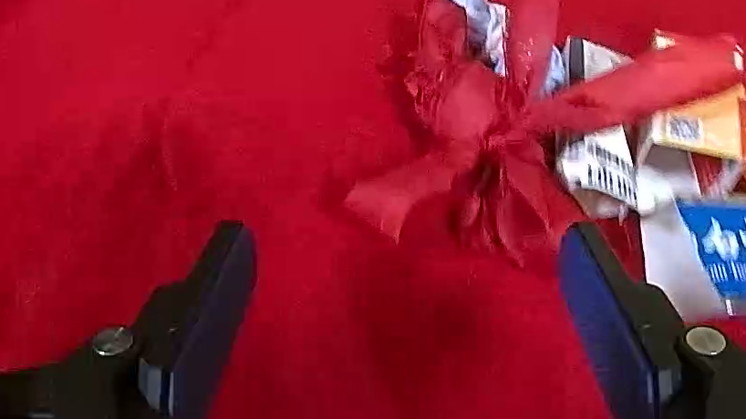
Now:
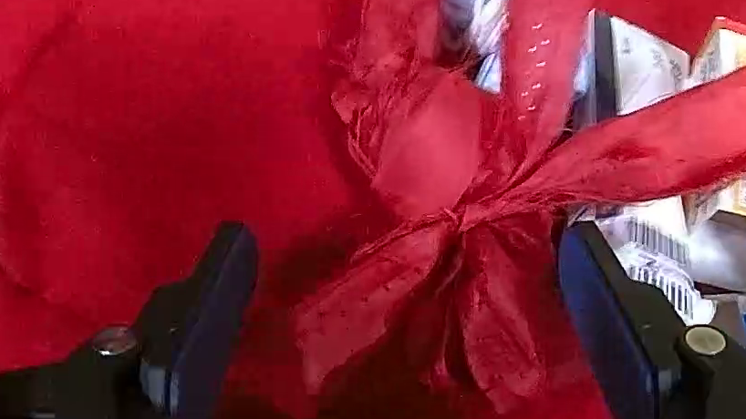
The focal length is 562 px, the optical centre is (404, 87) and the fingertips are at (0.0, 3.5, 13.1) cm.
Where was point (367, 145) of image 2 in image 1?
[428, 107]
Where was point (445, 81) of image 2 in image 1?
[472, 68]
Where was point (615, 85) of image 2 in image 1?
[584, 77]
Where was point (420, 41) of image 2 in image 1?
[455, 47]
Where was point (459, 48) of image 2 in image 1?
[478, 55]
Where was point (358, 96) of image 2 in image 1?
[420, 79]
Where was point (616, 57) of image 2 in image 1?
[584, 61]
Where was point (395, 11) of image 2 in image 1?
[439, 30]
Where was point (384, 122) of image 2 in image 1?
[438, 93]
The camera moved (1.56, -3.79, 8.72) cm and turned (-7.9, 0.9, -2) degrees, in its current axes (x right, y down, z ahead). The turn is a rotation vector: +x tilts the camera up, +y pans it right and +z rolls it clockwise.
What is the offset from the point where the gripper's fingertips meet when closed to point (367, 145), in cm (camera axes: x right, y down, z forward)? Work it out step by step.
Match in image 1: (428, 107)
Lens distortion: small
Without the rotation = (428, 107) rotated by (7.9, -0.9, 2) degrees = (420, 30)
Disparity in y = 30 - 145 = -115 px
Pixels from centre = 30 - 87 = -57 px
Depth = (focal length * move down - pixels from centre * move ahead) / disparity = (562 * (-3.79) - (-57) * 8.72) / (-115) = (-2129.98 - (-497.04)) / (-115) = -1632.94 / (-115) = 14.2 cm
Right of the camera = (x - centre x) * depth / focal length = (367 - 404) * 14.2 / 562 = -0.9 cm
Down from the camera = (y - centre y) * depth / focal length = (145 - 87) * 14.2 / 562 = 1.5 cm
From the fingertips = (right, down, depth) - fingertips = (-0.9, 1.5, 14.2) - (0.0, 3.5, 13.1) = (-0.9, -2.0, 1.1) cm
Would closing now pinch that exact spot? no
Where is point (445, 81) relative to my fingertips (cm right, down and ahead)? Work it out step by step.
Match in image 1: (472, 68)
Lens distortion: small
Without the rotation = (472, 68) rotated by (7.9, -0.9, 2) degrees = (466, -8)
Disparity in y = -8 - 81 = -89 px
Pixels from centre = -8 - 87 = -95 px
Depth = (focal length * move down - pixels from centre * move ahead) / disparity = (562 * (-3.79) - (-95) * 8.72) / (-89) = (-2129.98 - (-828.4)) / (-89) = -1301.58 / (-89) = 14.6 cm
Right of the camera = (x - centre x) * depth / focal length = (445 - 404) * 14.6 / 562 = 1.1 cm
Down from the camera = (y - centre y) * depth / focal length = (81 - 87) * 14.6 / 562 = -0.2 cm
From the fingertips = (right, down, depth) - fingertips = (1.1, -0.2, 14.6) - (0.0, 3.5, 13.1) = (1.1, -3.7, 1.5) cm
Would closing now pinch that exact spot? no
